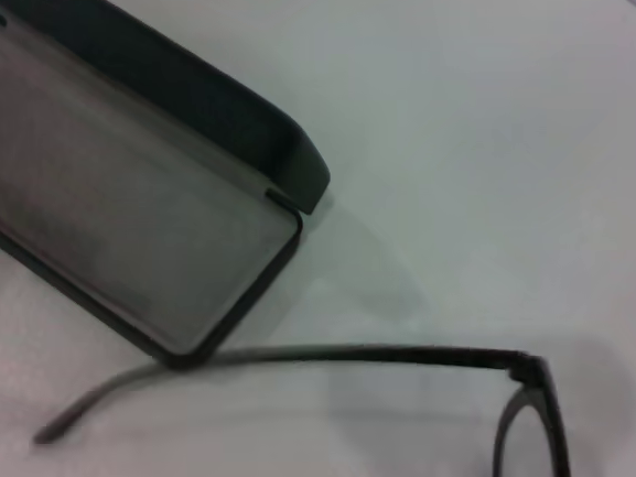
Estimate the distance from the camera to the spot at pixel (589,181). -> 26.7 centimetres
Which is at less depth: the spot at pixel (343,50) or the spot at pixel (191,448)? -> the spot at pixel (191,448)
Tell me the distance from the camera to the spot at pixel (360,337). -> 23.2 centimetres
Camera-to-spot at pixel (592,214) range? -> 26.0 centimetres
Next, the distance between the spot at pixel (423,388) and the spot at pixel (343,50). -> 14.1 centimetres
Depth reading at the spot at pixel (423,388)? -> 23.2 centimetres
